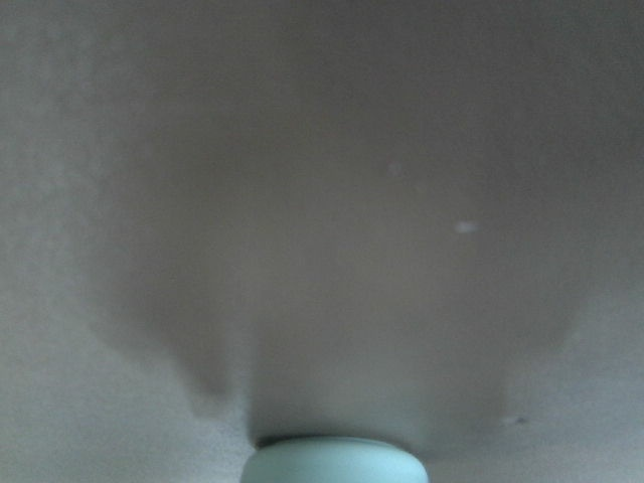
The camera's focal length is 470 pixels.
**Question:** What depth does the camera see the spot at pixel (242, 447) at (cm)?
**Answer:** around 13.7 cm

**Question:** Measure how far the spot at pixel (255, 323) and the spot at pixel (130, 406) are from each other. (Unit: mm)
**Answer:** around 54 mm

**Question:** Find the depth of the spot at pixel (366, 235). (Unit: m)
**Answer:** around 0.056 m

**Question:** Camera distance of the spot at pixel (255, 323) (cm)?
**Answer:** around 7.3 cm

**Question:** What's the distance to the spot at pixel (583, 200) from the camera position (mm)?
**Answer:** around 51 mm

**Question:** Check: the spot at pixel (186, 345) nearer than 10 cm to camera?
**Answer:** yes

